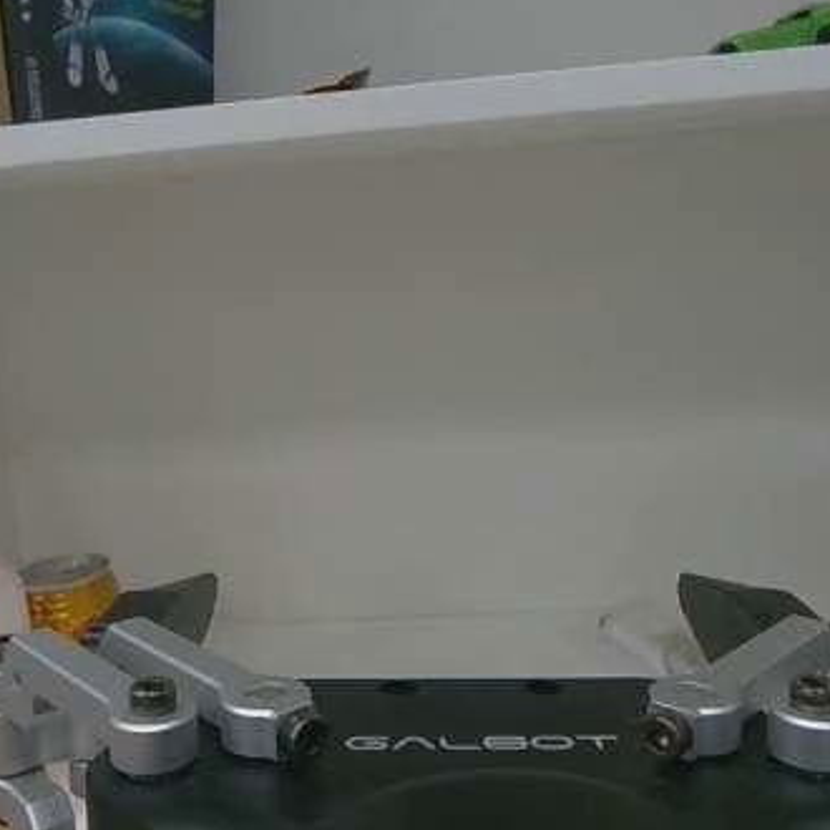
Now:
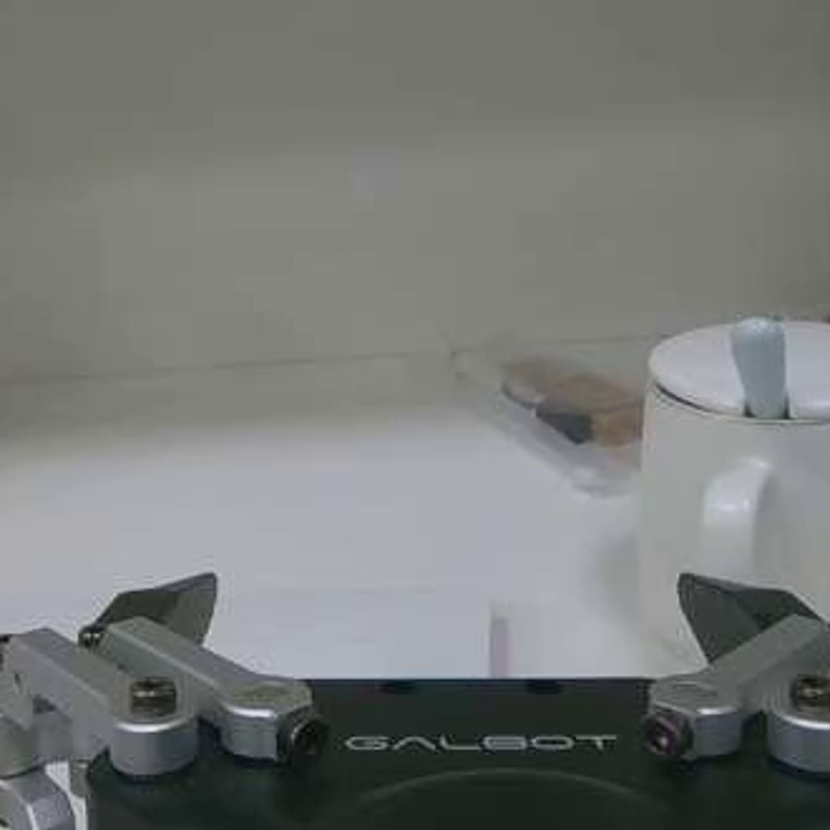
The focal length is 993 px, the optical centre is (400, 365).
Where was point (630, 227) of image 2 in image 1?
[764, 501]
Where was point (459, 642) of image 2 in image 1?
out of view
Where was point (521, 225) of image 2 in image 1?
[663, 496]
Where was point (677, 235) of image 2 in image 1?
[809, 509]
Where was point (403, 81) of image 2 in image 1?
[558, 367]
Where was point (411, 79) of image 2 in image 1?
[565, 365]
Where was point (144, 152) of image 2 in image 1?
[315, 420]
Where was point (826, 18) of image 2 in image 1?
out of view
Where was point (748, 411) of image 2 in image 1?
out of view
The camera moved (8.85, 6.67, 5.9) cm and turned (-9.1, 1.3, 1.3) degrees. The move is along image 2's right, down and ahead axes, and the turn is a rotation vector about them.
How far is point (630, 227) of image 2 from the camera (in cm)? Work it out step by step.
In image 1: (764, 501)
Lens distortion: small
With the camera's turn undone = (764, 501) rotated by (9.1, -1.3, -1.3) degrees = (737, 334)
Disparity in x = 737 - 630 = 107 px
Pixels from centre = 737 - 400 = 337 px
Depth = (focal length × move right - pixels from centre × move ahead) / disparity = (993 × 8.85 - 337 × 5.9) / 107 = (8788.05 - 1988.3) / 107 = 6799.75 / 107 = 63.5 cm
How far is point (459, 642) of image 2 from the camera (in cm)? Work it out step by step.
In image 1: out of view, so can't triangulate
Depth ≈ 32.9 cm
